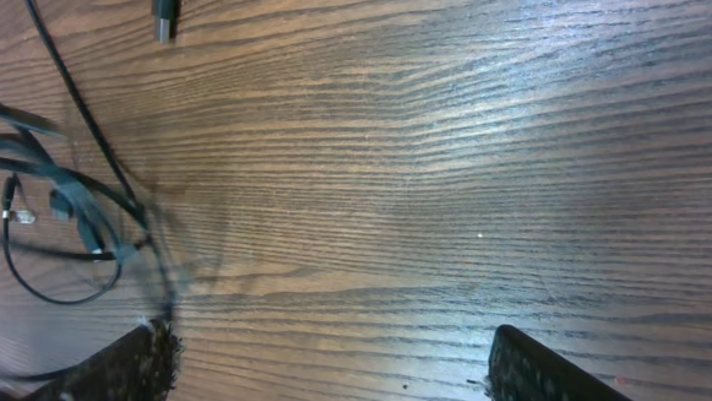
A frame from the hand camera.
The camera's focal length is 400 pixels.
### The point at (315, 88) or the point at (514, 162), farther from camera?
The point at (315, 88)

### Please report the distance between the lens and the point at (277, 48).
18.8 centimetres

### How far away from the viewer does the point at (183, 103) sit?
22.4 centimetres

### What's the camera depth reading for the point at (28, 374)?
41.7 centimetres

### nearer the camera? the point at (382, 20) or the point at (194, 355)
The point at (382, 20)

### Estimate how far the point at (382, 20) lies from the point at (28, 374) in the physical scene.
52.1 centimetres

